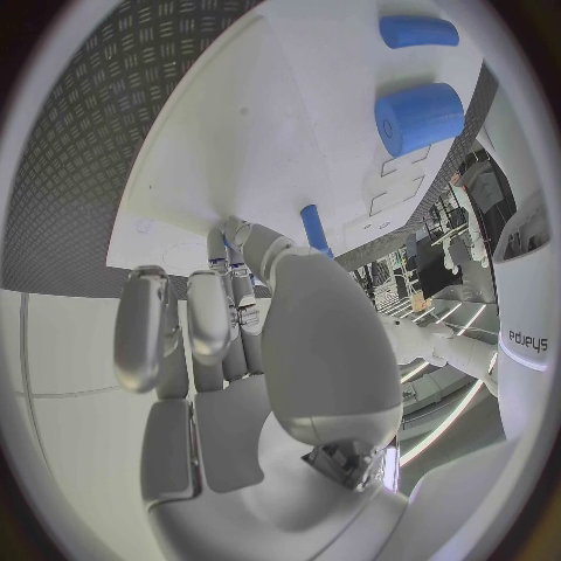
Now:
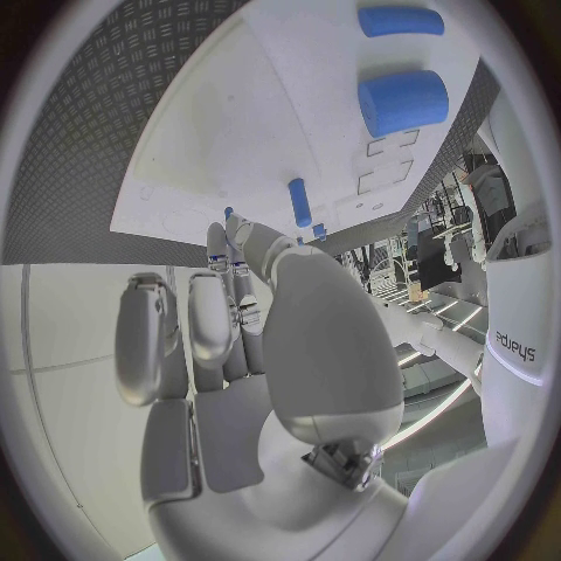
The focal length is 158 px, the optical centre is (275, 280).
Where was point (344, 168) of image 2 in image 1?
[356, 190]
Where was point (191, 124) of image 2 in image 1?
[195, 144]
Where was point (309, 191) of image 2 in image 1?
[321, 217]
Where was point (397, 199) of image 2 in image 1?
[404, 215]
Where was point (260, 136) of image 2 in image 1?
[273, 158]
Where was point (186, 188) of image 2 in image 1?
[188, 220]
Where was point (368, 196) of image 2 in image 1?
[378, 217]
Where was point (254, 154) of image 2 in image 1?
[265, 180]
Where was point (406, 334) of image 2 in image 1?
[418, 349]
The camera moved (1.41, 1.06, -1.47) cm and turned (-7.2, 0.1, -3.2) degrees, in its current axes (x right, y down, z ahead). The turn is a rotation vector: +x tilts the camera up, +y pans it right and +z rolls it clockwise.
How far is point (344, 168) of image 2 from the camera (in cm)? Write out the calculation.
In image 1: (356, 190)
Lens distortion: too large to triangulate
Estimated depth ≈ 15.1 cm
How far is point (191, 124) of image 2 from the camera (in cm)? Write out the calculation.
In image 1: (195, 144)
Lens distortion: too large to triangulate
Estimated depth ≈ 7.6 cm
